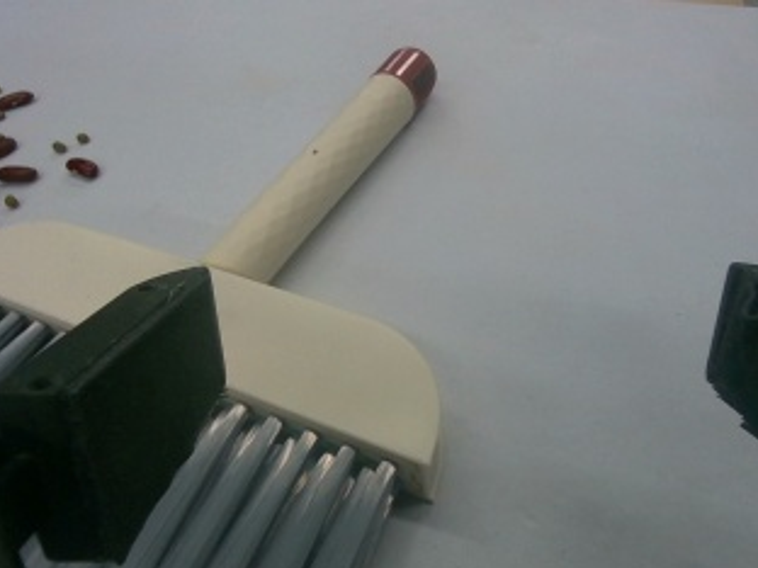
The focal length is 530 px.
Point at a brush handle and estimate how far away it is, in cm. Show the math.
Location: (275, 224)
Opposite edges: (305, 148), (349, 187)
Size in pixels = √((349 - 305)² + (187 - 148)²) = 59 px
Real size ≈ 2.1 cm
Depth = focal length × real size / size in pixels = 530 × 2.1 / 59 = 18.9 cm
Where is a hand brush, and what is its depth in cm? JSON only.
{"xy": [326, 370], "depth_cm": 13.9}
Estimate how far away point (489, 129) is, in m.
0.226
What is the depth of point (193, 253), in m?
0.182
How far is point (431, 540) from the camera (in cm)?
11.8
